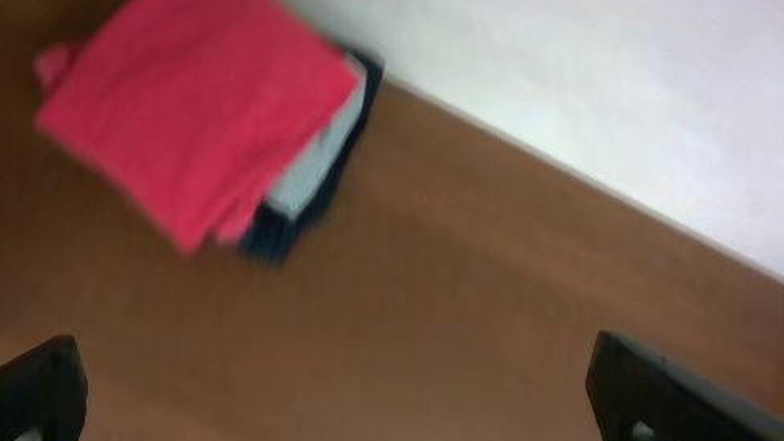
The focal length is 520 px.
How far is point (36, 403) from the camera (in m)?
0.080
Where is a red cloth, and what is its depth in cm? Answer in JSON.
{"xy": [196, 95], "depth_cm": 45.9}
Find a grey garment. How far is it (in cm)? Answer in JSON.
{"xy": [299, 183], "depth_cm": 48.8}
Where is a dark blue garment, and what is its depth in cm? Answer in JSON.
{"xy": [273, 233], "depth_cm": 50.9}
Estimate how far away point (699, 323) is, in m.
0.637
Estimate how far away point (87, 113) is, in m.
0.447
